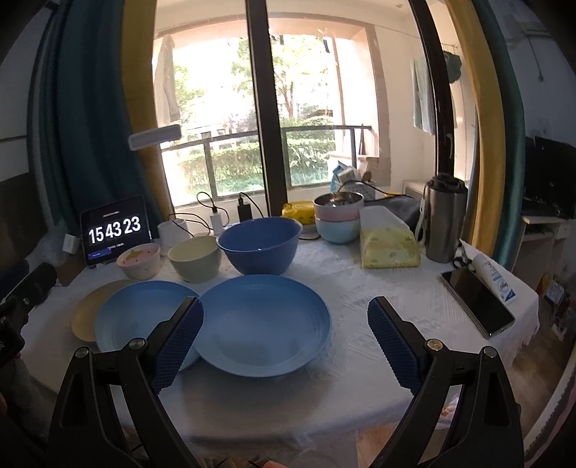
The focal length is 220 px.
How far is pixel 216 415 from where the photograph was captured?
0.554ft

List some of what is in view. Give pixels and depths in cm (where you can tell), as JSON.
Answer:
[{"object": "spray tube", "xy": [497, 279]}, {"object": "cream bowl", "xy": [196, 257]}, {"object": "big dark blue bowl", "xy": [261, 243]}, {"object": "yellow tissue pack", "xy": [391, 248], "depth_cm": 38.0}, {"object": "steel flask", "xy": [445, 220], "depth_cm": 32.9}, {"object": "tablet clock", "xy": [115, 229], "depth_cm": 52.6}]

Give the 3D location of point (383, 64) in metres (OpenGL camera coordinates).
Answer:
(1.054, 1.817, -1.663)

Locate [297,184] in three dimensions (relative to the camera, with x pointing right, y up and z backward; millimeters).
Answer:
(130, 523, -2261)

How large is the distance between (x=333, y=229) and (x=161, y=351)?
0.437 metres

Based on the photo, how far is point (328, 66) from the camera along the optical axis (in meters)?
1.831

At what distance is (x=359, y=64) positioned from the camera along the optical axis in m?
1.775

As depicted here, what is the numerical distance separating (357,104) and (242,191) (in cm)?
158.9

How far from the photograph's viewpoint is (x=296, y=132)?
2.046 m

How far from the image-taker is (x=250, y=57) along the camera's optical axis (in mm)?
570

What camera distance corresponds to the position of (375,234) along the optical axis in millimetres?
398

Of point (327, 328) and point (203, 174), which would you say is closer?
point (327, 328)

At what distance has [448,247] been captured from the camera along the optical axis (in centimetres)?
34.8

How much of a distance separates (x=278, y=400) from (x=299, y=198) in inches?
80.61

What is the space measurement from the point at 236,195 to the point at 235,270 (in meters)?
1.819

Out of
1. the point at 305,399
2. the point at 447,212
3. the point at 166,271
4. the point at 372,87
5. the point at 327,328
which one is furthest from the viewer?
the point at 372,87

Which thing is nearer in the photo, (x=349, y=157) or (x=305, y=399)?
(x=305, y=399)

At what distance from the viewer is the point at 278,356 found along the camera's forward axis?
0.788 feet
